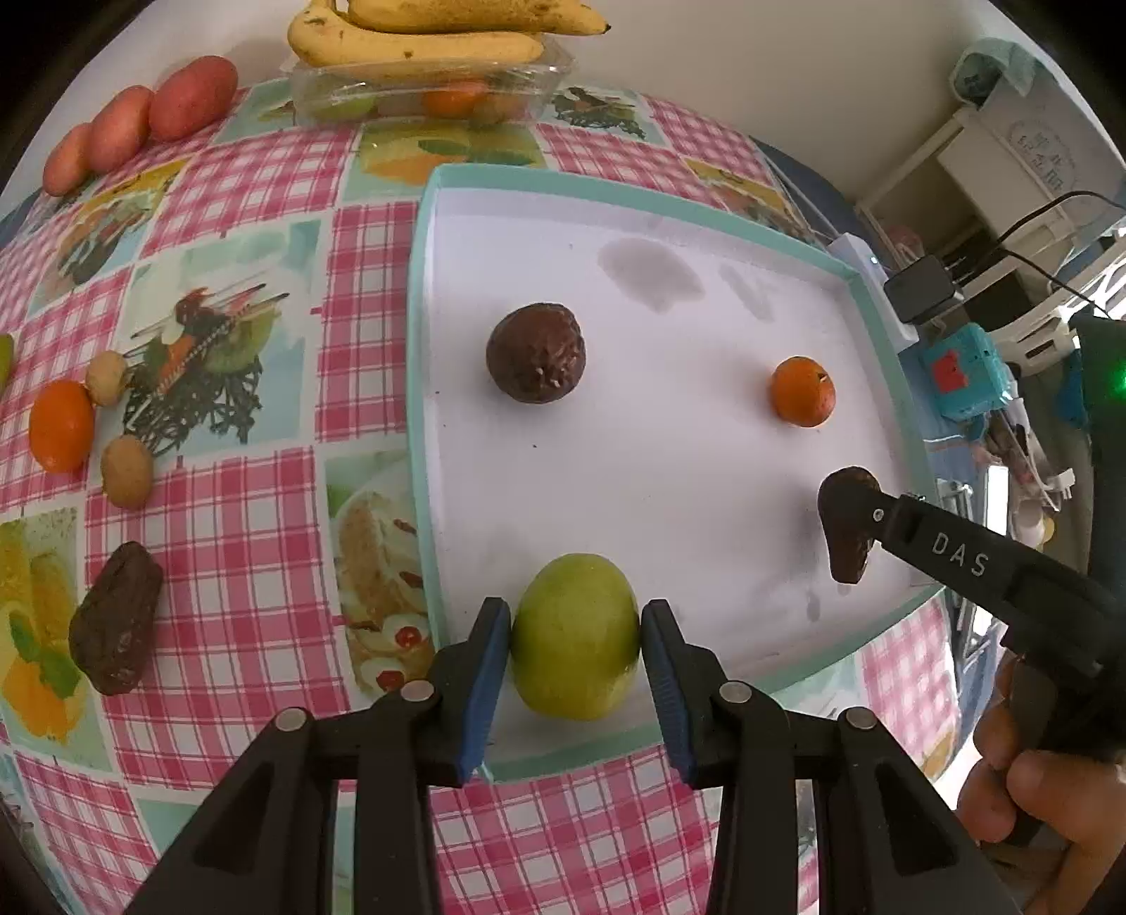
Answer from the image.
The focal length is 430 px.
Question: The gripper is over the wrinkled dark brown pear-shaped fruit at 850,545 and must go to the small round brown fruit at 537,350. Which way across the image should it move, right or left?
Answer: Left

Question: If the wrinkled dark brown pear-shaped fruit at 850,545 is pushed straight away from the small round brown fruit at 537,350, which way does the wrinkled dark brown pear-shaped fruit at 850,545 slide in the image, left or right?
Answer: Right

